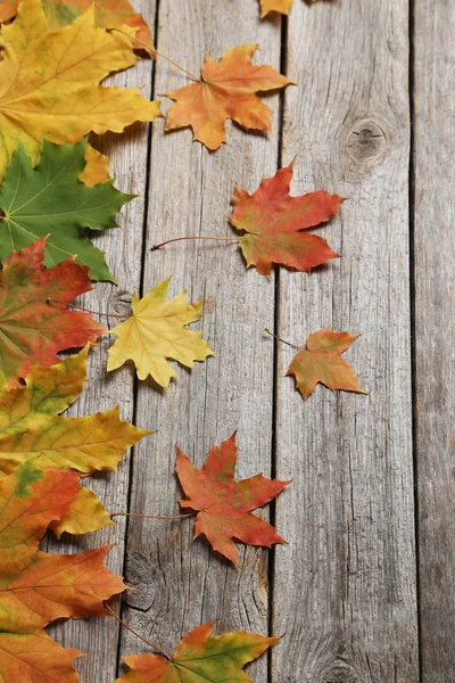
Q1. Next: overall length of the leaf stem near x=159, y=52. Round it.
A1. 8 centimeters

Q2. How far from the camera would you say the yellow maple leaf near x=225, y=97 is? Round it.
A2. 91 centimeters

